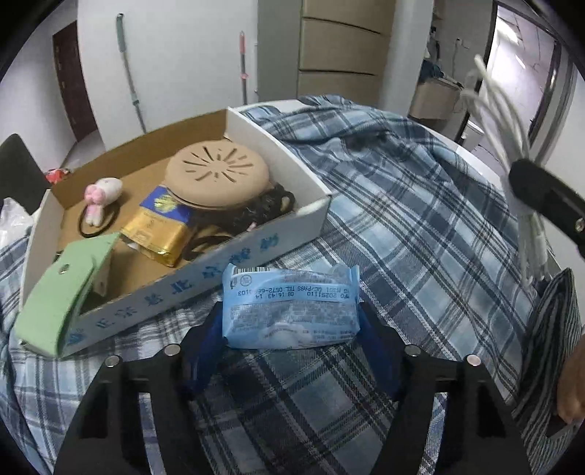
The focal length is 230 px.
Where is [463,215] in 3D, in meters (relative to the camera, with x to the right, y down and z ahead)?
(0.175, -0.032, 0.180)

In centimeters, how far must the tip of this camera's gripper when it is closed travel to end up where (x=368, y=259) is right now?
6.4

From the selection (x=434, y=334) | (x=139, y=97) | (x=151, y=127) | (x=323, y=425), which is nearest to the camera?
(x=323, y=425)

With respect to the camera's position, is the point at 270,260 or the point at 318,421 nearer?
the point at 318,421

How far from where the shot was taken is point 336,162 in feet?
0.688

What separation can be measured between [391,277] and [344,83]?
1.061m

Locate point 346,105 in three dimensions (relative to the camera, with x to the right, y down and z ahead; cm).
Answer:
(7.1, -18.6, 24.9)

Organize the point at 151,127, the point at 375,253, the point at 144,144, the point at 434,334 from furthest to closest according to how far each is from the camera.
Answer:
1. the point at 151,127
2. the point at 144,144
3. the point at 375,253
4. the point at 434,334

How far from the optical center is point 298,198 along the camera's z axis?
6.38 inches

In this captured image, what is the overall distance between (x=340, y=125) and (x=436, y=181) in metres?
0.125

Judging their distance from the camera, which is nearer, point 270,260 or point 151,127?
point 270,260

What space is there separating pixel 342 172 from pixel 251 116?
190 mm

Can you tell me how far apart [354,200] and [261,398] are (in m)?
0.169

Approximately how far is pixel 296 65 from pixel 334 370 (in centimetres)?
102.1

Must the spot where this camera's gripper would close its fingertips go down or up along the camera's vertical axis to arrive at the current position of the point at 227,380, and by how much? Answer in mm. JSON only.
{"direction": "down", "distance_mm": 37}

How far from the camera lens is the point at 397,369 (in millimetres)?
65

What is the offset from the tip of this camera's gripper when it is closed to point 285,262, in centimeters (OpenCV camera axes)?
(-0.4, -2.4, 2.0)

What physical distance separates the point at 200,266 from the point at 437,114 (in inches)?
87.63

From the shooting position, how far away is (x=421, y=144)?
0.203 meters

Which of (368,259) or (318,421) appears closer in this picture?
(318,421)

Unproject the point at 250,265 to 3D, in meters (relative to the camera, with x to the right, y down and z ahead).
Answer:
(-0.026, 0.012, 0.136)

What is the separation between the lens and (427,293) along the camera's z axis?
13.8 centimetres

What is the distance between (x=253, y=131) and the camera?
18.7 cm

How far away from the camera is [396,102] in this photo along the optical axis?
3.818ft

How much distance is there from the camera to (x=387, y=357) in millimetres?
72

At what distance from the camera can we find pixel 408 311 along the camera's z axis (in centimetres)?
13.1

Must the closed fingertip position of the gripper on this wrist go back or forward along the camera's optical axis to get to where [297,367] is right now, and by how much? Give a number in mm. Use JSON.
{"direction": "back", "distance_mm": 21}
